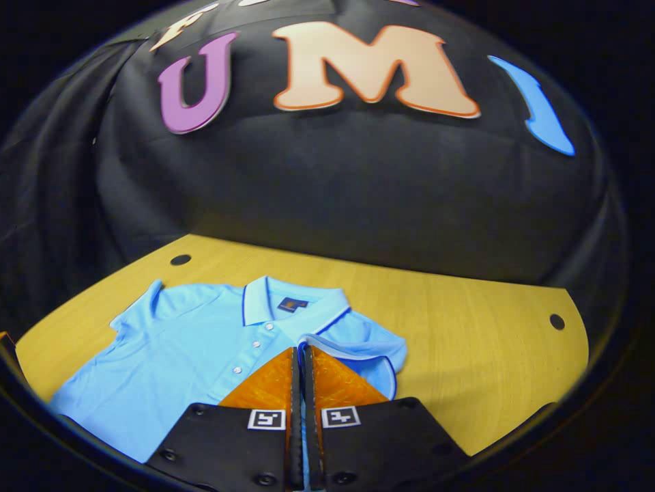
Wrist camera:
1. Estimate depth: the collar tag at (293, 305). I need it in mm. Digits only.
322
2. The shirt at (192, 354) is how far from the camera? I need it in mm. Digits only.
204
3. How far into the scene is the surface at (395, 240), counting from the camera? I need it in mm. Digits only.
407
